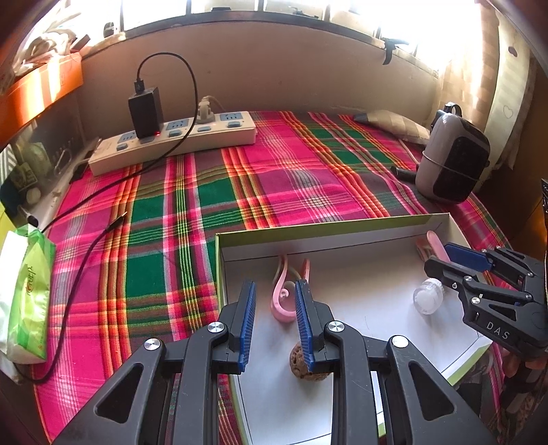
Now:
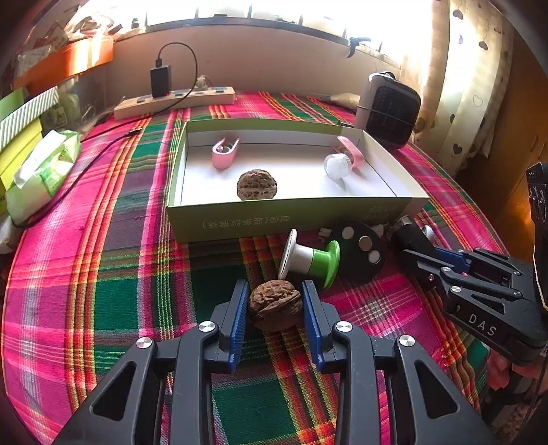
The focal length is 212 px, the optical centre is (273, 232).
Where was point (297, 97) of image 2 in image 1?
[328, 116]
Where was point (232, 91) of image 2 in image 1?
[251, 123]
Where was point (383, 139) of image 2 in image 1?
[449, 199]
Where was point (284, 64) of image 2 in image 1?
[309, 72]
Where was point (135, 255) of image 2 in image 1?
out of view
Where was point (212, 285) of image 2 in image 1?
out of view
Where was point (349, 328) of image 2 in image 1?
on the gripper
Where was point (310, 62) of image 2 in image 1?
[341, 70]
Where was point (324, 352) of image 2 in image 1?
on the gripper
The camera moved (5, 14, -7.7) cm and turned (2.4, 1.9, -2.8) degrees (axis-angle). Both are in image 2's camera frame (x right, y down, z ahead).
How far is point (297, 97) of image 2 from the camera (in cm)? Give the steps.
Match in image 1: (328, 116)
Lens distortion: too large to triangulate
Depth by eye ≈ 48.8 cm
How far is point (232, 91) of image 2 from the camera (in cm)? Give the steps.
Match in image 1: (251, 123)
Lens distortion: too large to triangulate
Depth by eye ≈ 34.8 cm
